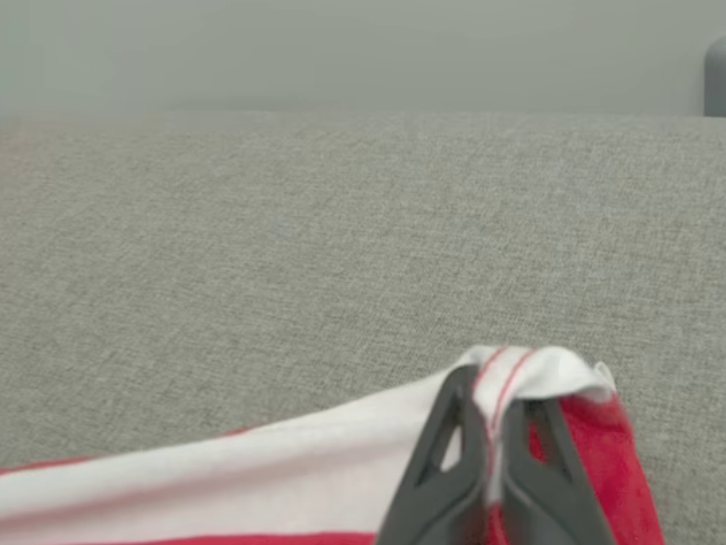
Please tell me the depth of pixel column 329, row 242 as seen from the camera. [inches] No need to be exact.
Roughly 10 inches.

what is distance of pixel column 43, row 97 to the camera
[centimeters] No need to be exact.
Maybe 91 centimeters.

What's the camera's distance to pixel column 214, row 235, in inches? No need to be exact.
Estimated at 11 inches.

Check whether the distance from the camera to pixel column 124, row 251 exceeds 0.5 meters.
no

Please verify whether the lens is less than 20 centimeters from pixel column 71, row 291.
no

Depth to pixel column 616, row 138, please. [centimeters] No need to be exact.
It's roughly 25 centimeters from the lens.

